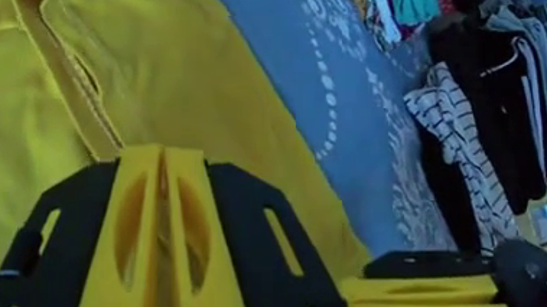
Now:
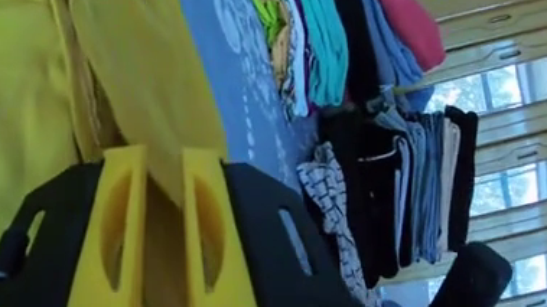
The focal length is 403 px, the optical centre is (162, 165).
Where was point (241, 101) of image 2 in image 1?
[309, 46]
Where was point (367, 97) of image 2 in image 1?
[477, 1]
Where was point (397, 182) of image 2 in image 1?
[527, 89]
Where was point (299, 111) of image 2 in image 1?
[391, 37]
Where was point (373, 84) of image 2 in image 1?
out of view
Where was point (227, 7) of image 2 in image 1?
out of view
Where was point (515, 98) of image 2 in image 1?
out of view
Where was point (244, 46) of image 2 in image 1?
out of view
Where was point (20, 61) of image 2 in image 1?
[11, 83]
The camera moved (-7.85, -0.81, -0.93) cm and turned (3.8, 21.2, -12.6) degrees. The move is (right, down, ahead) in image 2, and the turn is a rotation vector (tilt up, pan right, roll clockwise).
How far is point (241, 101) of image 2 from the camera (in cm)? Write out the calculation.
In image 1: (309, 46)
Lens distortion: too large to triangulate
Depth ≈ 51.3 cm
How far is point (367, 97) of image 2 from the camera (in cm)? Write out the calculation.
In image 1: (477, 1)
Lens distortion: too large to triangulate
Depth ≈ 107.8 cm
